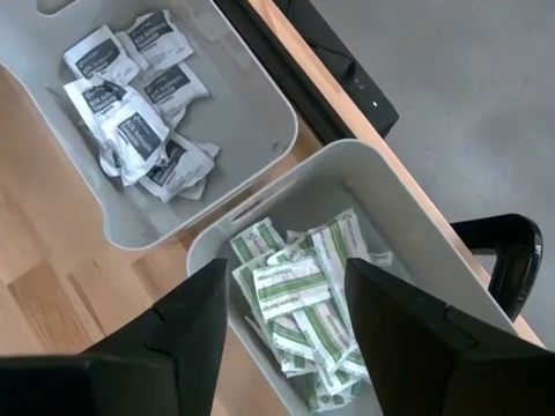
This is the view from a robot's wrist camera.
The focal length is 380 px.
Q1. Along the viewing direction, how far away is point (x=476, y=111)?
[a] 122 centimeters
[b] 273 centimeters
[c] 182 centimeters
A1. a

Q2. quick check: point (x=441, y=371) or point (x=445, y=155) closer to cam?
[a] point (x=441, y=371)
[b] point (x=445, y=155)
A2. a

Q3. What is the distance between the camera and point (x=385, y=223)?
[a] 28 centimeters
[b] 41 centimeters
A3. a

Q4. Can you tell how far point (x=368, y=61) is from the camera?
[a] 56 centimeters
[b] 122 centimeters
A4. b

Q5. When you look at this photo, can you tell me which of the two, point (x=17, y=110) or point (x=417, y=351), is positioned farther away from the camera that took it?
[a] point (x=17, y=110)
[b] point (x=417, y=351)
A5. a

